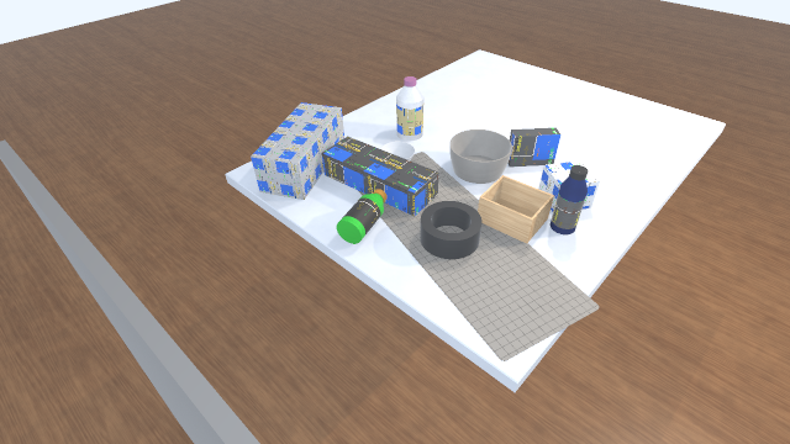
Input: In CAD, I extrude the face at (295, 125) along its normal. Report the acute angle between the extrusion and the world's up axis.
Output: about 0°
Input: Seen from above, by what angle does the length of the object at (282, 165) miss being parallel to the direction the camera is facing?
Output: about 17°
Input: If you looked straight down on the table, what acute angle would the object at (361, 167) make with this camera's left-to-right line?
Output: about 37°
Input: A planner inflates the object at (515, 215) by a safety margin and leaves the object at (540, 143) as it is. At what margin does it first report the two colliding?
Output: about 125mm
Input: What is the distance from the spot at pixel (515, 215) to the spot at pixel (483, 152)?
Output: about 290mm
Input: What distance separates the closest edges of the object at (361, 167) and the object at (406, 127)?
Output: about 144mm
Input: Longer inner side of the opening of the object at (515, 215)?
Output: about 104mm
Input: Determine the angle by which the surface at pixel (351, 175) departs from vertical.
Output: about 0°
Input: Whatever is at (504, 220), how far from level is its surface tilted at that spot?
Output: about 90°
